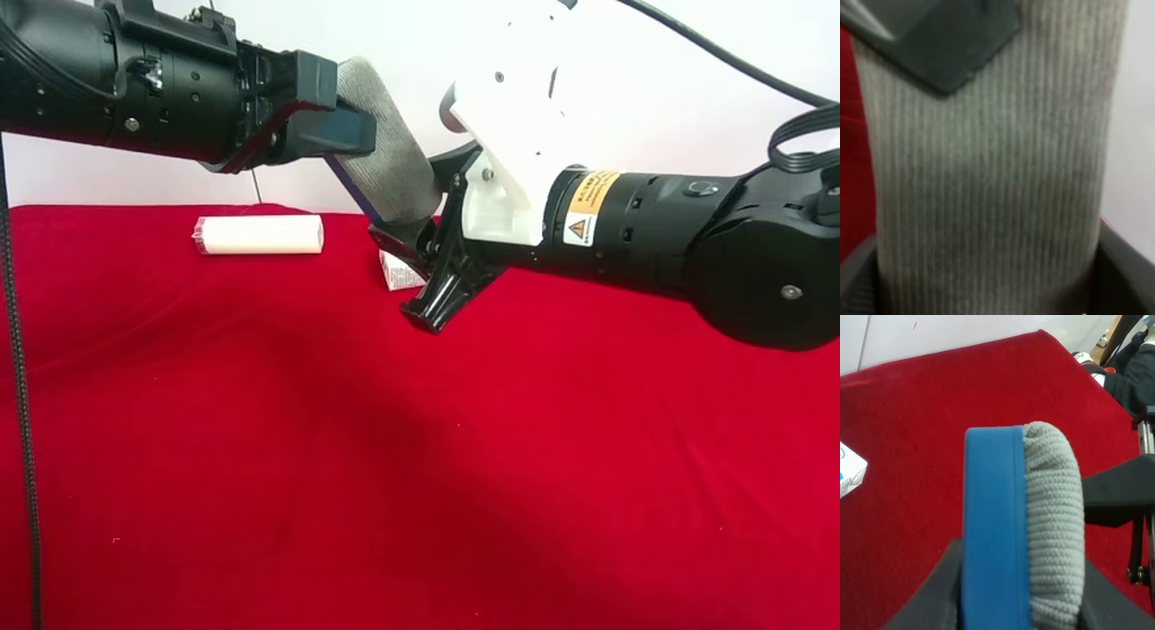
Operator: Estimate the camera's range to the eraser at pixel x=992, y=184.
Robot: approximately 8.8 cm
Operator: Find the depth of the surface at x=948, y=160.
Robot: approximately 8.6 cm
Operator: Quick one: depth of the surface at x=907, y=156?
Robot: approximately 8.5 cm
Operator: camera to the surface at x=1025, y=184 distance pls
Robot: approximately 8.9 cm
